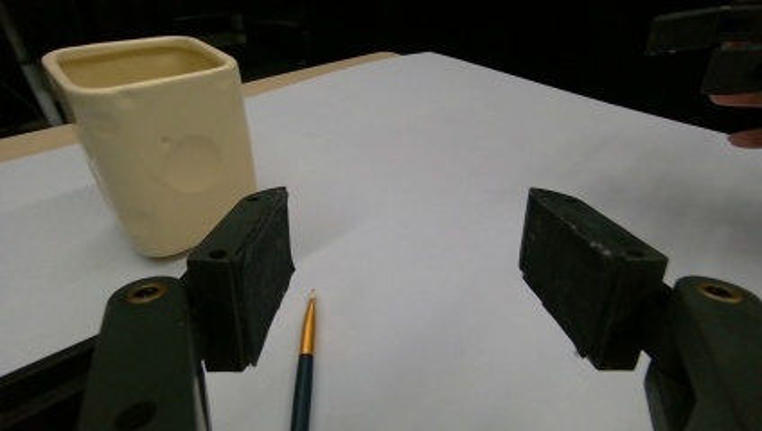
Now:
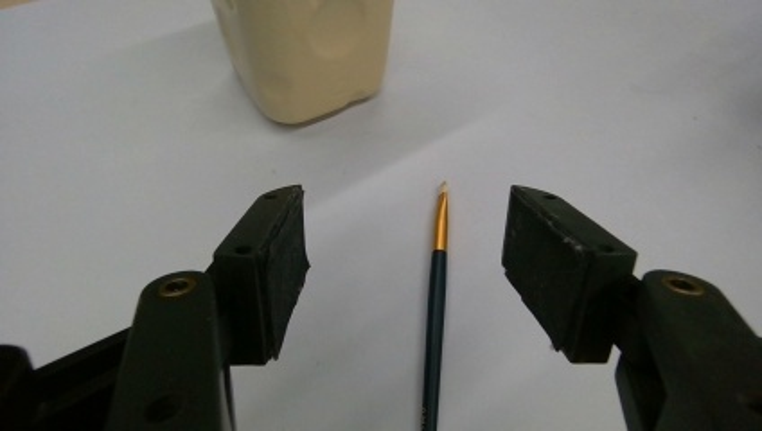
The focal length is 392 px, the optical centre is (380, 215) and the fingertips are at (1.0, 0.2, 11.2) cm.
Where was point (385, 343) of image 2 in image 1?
out of view
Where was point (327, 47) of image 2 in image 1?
[187, 183]
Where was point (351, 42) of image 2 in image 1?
[211, 177]
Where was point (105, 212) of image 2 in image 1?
out of view
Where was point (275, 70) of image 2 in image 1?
[138, 207]
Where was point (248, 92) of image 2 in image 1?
[125, 236]
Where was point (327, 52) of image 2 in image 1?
[188, 187]
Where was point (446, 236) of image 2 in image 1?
[313, 339]
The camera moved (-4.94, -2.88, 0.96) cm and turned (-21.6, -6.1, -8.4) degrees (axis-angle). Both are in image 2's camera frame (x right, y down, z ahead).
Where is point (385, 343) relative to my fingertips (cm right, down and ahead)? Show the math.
Match in image 1: out of view, so can't triangulate
Depth by eye ≈ 17.3 cm
Right of the camera = (x - centre x) × depth / focal length = (385 - 380) × 17.3 / 392 = 0.2 cm
Down from the camera = (y - centre y) × depth / focal length = (343 - 215) × 17.3 / 392 = 5.6 cm
From the fingertips = (right, down, depth) - fingertips = (0.2, 5.6, 17.3) - (1.0, 0.2, 11.2) = (-0.8, 5.4, 6.1) cm
Between the fingers? no
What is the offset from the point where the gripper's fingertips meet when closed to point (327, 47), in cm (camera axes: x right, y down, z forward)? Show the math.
Match in image 1: (187, 183)
Lens distortion: small
Without the rotation = (187, 183) rotated by (21.6, 6.1, 8.4) degrees = (235, -1)
Disparity in x = 235 - 327 = -92 px
Pixels from centre = 235 - 380 = -145 px
Depth = (focal length × move right - pixels from centre × move ahead) / disparity = (392 × (-4.94) - (-145) × 0.96) / (-92) = (-1936.48 - (-139.2)) / (-92) = -1797.28 / (-92) = 19.5 cm
Right of the camera = (x - centre x) × depth / focal length = (327 - 380) × 19.5 / 392 = -2.6 cm
Down from the camera = (y - centre y) × depth / focal length = (47 - 215) × 19.5 / 392 = -8.4 cm
From the fingertips = (right, down, depth) - fingertips = (-2.6, -8.4, 19.5) - (1.0, 0.2, 11.2) = (-3.6, -8.6, 8.3) cm
Between the fingers? no
